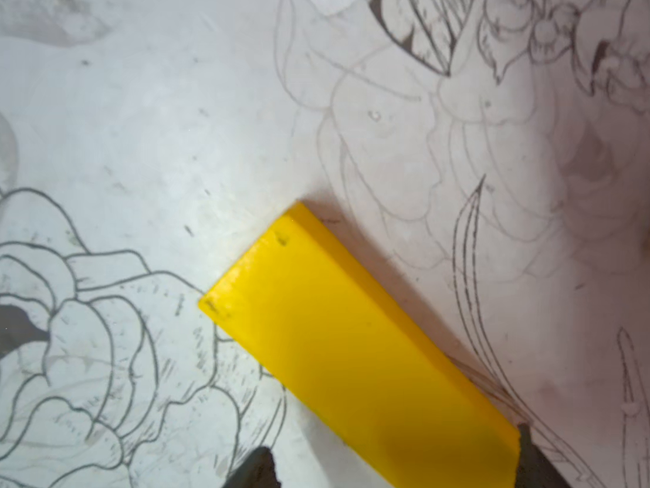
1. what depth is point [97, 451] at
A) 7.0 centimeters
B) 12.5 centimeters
B
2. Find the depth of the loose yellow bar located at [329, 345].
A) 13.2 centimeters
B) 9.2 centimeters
B
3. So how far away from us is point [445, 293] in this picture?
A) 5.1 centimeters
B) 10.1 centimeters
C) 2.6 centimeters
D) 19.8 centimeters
B
